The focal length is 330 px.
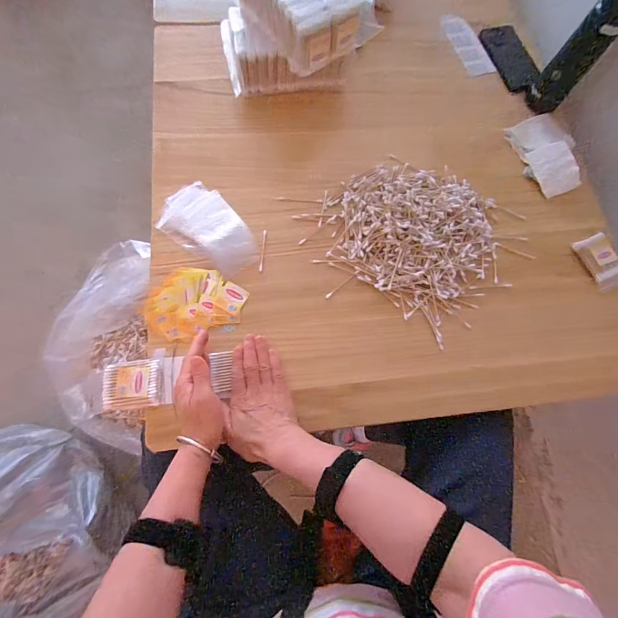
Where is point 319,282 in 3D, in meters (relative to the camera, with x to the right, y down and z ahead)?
(0.016, -0.040, 0.501)

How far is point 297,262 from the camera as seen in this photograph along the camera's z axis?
1.659 ft

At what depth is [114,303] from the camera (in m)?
0.821

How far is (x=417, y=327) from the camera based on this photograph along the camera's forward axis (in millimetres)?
482

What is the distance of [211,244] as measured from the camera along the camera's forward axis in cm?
49.5

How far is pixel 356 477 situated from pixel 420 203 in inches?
15.41

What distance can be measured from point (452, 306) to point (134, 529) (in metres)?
0.467

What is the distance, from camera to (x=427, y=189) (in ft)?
1.731

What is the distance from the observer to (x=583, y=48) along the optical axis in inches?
20.36

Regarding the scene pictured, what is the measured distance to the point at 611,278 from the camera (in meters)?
0.482

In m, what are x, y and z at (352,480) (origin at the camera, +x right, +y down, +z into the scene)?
(0.043, 0.170, 0.331)

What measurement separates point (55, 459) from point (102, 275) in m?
0.414

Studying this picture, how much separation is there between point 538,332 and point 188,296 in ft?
1.558

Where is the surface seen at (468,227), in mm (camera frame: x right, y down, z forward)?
(245, -125, 513)

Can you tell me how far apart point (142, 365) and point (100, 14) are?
1772mm

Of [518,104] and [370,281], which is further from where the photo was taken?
[518,104]

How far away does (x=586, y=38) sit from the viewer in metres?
0.511

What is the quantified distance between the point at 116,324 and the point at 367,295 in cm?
66.0

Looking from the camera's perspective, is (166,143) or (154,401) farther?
(166,143)

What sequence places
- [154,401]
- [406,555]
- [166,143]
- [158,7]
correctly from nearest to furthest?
[406,555]
[154,401]
[166,143]
[158,7]

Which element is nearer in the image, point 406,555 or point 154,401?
point 406,555

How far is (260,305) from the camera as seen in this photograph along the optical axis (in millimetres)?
484

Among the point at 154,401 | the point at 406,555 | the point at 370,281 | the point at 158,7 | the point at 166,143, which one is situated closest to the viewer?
the point at 406,555
